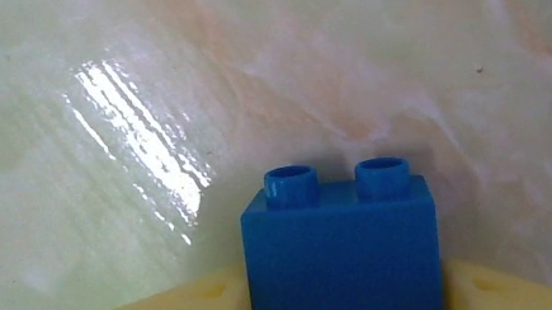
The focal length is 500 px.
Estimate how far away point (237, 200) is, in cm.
9.6
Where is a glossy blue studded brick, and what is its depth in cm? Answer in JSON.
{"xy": [344, 267], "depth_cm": 7.9}
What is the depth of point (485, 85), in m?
0.091
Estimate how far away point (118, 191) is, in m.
0.097
